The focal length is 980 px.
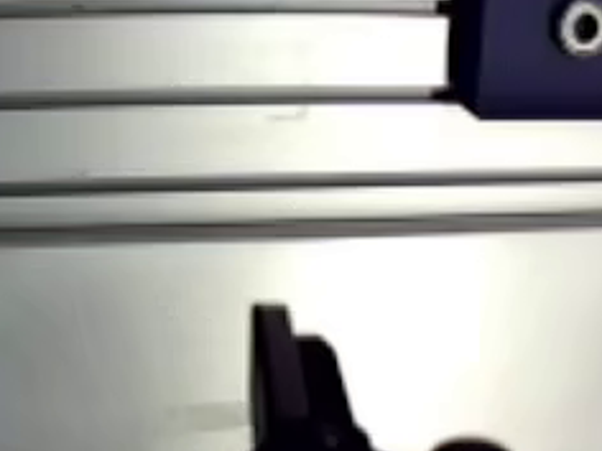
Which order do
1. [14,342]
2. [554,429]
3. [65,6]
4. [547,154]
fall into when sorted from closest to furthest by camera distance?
1. [65,6]
2. [14,342]
3. [547,154]
4. [554,429]

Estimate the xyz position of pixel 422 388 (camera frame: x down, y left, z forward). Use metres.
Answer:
(0.102, -0.077, 0.609)

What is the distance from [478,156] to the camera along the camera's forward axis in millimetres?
569

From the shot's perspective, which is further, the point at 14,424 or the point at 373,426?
the point at 373,426

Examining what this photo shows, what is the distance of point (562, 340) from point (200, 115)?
0.28m

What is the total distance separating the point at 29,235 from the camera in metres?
0.53

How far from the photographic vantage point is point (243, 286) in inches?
21.92

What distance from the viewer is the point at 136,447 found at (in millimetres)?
586

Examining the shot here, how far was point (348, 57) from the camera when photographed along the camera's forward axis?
0.53 metres

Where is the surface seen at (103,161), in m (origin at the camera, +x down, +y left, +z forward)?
(-0.035, 0.107, 0.526)

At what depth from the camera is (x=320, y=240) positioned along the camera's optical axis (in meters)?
0.56

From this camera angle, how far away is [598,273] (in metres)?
0.60

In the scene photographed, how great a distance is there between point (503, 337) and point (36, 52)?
1.083ft

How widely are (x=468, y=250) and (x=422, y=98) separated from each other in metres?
0.10

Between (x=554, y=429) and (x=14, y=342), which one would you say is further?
(x=554, y=429)

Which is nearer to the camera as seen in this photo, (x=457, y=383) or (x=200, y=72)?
(x=200, y=72)

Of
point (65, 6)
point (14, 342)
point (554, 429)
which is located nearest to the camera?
point (65, 6)

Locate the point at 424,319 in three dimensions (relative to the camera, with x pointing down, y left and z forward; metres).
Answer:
(0.057, -0.075, 0.589)

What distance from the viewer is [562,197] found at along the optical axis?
1.941 ft

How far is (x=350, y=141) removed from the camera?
550 mm

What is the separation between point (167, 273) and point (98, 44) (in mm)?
134

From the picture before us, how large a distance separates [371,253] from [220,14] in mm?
162

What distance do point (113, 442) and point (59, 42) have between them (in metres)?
0.24
